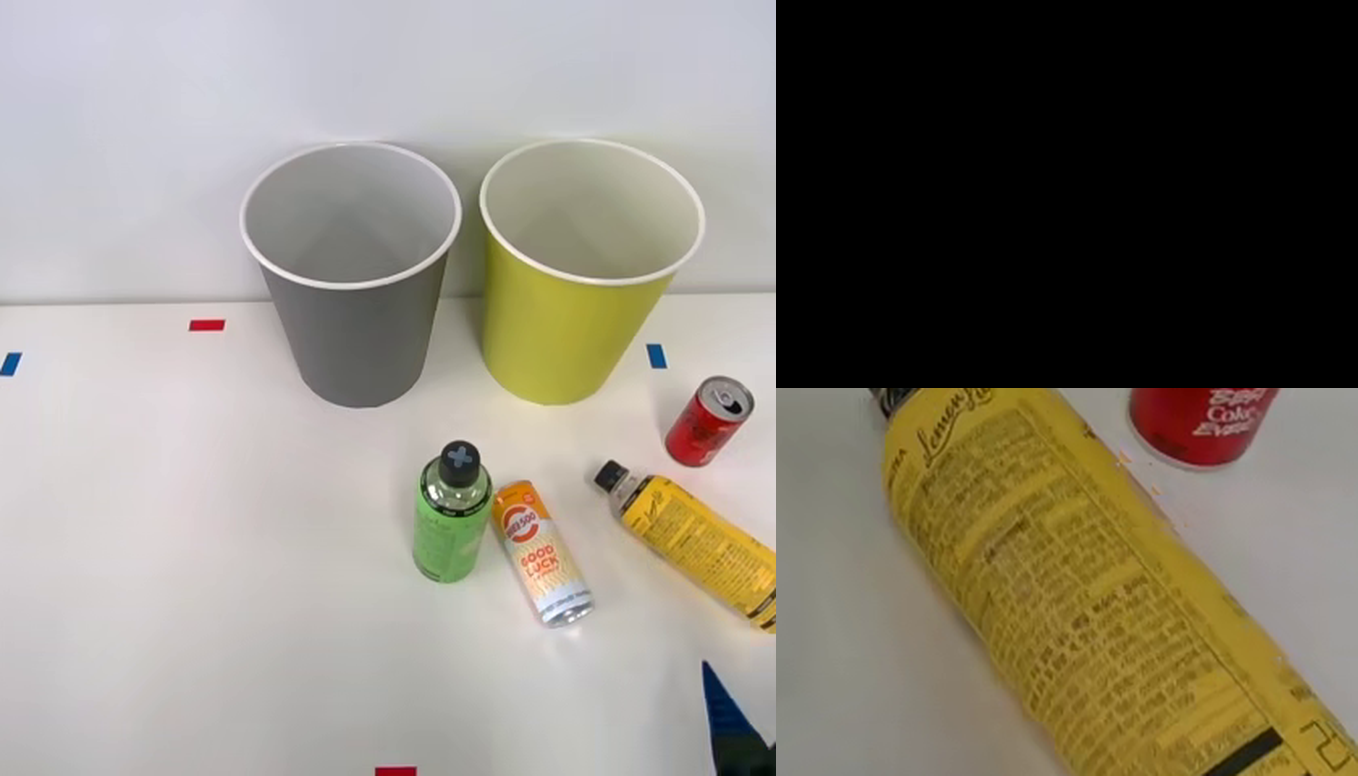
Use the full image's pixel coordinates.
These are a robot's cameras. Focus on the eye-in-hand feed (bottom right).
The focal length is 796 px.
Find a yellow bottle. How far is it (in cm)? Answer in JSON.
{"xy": [1108, 645], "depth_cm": 19.3}
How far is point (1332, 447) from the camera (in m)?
0.342
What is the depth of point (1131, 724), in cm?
18.9
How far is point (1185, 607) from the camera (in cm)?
19.6
